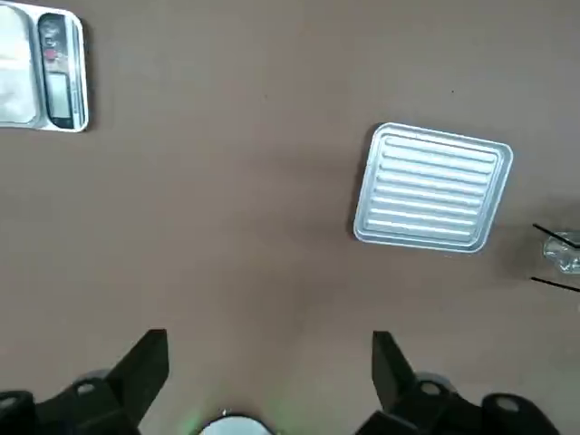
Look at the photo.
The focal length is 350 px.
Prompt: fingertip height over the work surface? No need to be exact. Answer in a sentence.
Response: I'd estimate 42 centimeters.

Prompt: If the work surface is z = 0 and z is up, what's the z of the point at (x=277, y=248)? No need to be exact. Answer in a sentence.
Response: Its height is 0 centimeters.

